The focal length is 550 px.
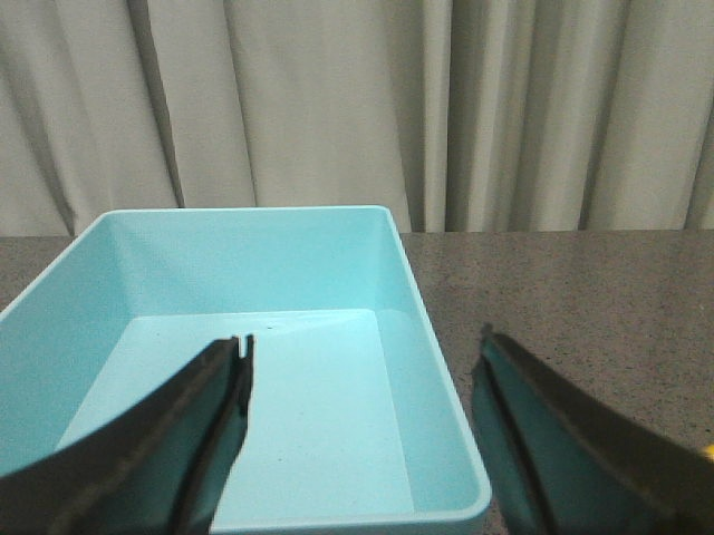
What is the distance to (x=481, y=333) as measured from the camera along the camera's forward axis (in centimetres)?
48.3

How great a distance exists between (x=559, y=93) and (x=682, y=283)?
9.98 inches

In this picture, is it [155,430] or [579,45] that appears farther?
[579,45]

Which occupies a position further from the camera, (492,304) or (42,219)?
(42,219)

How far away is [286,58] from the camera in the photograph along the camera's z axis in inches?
24.20

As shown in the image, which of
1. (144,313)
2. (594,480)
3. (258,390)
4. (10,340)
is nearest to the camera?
(594,480)

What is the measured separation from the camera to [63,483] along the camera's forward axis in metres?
0.065

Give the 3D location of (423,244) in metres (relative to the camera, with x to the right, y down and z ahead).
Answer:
(0.079, 0.002, 0.663)

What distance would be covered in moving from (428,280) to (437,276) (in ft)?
0.040

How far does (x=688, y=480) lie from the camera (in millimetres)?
64

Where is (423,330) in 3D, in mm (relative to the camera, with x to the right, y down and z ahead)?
(36, 48, 300)

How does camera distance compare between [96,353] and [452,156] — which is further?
[452,156]

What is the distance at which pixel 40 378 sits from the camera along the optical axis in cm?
34.2

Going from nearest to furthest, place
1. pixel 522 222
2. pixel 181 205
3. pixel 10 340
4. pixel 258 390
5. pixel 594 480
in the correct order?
1. pixel 594 480
2. pixel 10 340
3. pixel 258 390
4. pixel 181 205
5. pixel 522 222

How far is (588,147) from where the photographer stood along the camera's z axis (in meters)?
0.676

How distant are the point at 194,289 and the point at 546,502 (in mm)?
446

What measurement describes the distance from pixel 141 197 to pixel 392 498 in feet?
1.532

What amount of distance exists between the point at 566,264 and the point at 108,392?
18.55 inches

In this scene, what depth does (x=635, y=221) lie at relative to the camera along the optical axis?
71.3 cm

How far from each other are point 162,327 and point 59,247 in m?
0.248

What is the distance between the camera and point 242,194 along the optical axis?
0.654 m

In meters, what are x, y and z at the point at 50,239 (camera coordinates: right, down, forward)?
(-0.372, -0.004, 0.669)

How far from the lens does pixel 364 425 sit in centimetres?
37.4
